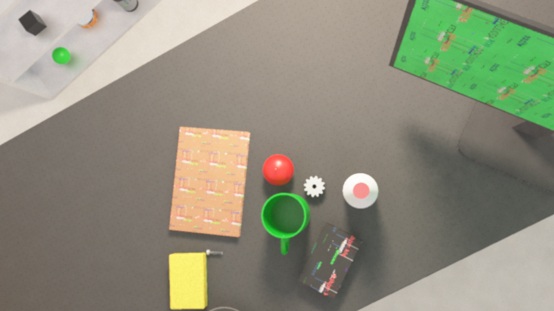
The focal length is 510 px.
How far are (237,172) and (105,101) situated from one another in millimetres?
356

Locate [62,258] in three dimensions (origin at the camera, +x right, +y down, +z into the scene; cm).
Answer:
(-48.5, 23.5, 115.5)

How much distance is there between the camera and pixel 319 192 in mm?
1067

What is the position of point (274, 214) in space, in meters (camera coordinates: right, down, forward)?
(-0.005, 0.127, 1.094)

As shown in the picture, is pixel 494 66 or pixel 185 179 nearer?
pixel 494 66

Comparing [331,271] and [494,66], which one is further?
[331,271]

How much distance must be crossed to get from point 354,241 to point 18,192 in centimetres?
77.4

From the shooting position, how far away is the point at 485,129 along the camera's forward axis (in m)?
1.04

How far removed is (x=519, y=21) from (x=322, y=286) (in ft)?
2.12

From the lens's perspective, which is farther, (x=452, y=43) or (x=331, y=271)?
(x=331, y=271)

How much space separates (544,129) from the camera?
0.96 m

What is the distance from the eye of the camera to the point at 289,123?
43.73 inches

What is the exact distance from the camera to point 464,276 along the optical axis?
5.737 feet

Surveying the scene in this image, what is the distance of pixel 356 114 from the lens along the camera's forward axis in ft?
3.59

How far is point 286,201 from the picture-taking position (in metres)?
1.09

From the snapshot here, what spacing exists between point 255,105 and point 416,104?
1.129 ft

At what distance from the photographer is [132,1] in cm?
192.7
